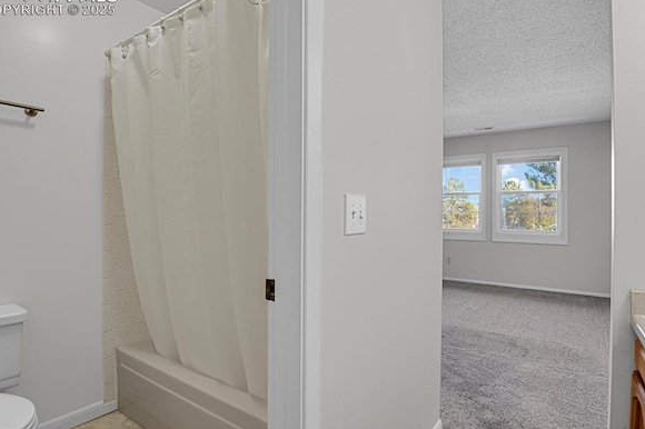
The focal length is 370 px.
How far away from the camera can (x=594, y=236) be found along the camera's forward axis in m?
4.97

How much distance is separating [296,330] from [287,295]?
10 centimetres

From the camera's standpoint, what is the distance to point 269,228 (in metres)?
1.06

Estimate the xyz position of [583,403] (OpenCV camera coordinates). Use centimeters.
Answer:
(158, 114, 222)

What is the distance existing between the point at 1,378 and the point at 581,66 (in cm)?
447

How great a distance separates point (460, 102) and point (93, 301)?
13.3 feet

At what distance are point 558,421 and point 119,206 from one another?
9.29ft

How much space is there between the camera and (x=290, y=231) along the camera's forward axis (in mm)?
996

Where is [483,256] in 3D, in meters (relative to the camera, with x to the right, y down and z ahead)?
(2.58, 0.67, 5.92)

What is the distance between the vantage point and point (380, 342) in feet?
4.41

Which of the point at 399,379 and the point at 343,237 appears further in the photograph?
the point at 399,379

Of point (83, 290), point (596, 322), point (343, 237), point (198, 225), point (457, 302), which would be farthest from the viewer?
point (457, 302)

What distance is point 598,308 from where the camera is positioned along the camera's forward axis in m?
4.38

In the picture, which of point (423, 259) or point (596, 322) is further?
point (596, 322)

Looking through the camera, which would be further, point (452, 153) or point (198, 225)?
point (452, 153)

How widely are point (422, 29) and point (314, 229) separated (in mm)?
1151

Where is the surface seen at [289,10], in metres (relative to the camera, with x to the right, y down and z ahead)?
(-0.09, -0.54, 1.00)

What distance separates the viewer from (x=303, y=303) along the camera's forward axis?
985mm

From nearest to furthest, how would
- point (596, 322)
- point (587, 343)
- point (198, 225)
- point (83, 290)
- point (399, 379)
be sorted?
point (399, 379) < point (198, 225) < point (83, 290) < point (587, 343) < point (596, 322)

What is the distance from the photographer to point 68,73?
2.11 meters

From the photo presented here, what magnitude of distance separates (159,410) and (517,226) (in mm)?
5357

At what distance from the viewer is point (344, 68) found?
113 cm

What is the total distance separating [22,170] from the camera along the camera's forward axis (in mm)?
1944
